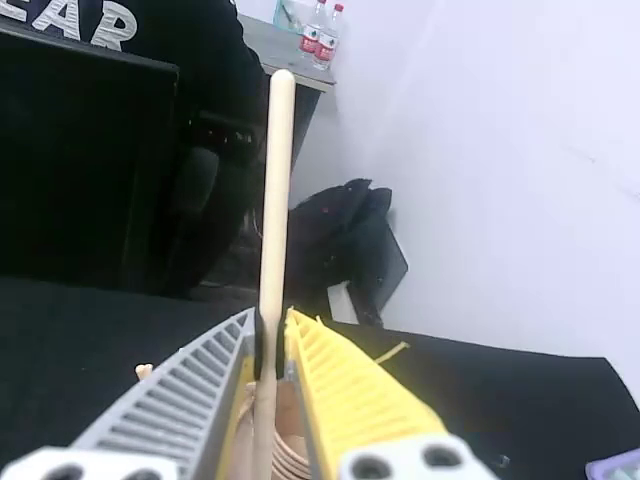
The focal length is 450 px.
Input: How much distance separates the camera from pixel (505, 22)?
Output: 96.0 centimetres.
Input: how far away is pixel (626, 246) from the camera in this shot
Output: 70.4 centimetres.
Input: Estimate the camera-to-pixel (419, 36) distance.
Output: 123.5 centimetres.
